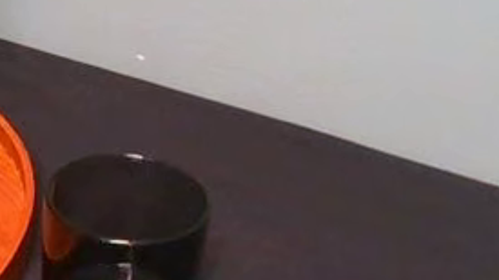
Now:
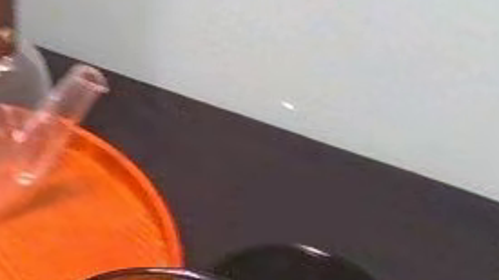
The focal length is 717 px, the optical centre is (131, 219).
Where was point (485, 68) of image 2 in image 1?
[305, 13]
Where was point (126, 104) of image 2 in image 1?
out of view
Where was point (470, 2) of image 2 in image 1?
out of view
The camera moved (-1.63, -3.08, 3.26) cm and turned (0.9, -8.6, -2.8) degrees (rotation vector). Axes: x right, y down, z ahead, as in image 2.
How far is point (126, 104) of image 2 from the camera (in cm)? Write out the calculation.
In image 1: out of view, so can't triangulate
Depth by eye ≈ 50.6 cm
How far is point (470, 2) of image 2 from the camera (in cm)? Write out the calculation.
In image 1: out of view, so can't triangulate
Depth by eye ≈ 39.1 cm
